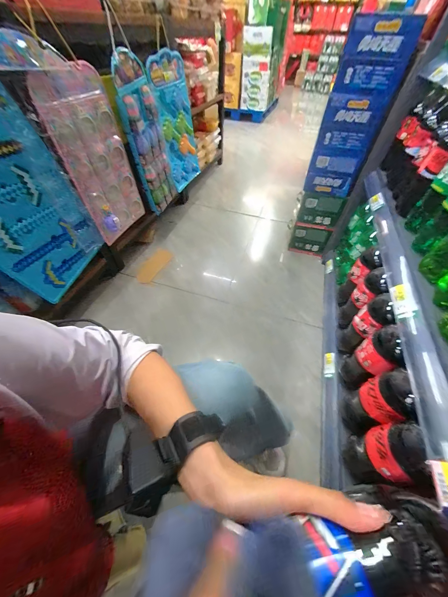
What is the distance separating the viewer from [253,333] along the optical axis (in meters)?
1.117

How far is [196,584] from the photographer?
0.373 ft

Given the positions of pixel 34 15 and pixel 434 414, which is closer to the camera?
pixel 434 414

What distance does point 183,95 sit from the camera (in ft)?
3.751

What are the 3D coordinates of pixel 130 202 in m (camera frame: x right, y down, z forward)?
(-0.455, -0.469, 1.072)

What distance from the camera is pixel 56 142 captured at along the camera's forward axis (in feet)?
2.358

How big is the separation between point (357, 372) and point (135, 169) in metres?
1.236

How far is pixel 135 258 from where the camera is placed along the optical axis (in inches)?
50.84

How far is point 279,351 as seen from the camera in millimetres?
1049

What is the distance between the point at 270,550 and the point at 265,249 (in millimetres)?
1446

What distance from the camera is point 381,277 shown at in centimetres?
66.4

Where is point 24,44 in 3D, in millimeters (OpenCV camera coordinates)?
(-565, -720, 622)

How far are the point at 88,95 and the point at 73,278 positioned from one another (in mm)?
649

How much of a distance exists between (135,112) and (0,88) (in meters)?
0.452

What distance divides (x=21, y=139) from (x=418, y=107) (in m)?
1.219

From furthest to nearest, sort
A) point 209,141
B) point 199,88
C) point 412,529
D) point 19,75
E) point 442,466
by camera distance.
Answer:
point 209,141 > point 199,88 > point 19,75 > point 442,466 > point 412,529

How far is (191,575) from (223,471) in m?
0.068

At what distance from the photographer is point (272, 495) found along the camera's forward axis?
0.551ft

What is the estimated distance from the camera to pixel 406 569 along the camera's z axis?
14.2 centimetres

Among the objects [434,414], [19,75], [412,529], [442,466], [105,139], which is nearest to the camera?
[412,529]

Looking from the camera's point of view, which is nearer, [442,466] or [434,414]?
[442,466]

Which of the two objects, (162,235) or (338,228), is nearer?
(338,228)

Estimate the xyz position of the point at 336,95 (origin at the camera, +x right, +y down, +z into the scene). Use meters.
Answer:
(0.409, -0.736, 0.794)
